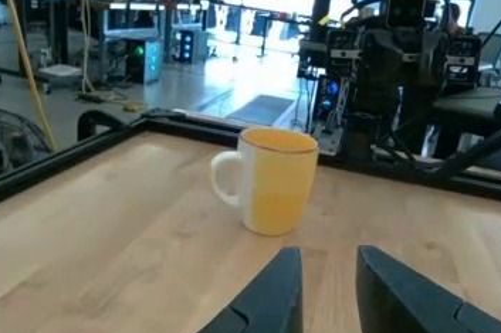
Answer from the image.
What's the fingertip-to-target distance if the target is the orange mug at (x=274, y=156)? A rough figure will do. 35 centimetres
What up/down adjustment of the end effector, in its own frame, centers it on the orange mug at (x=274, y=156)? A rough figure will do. 8 centimetres down
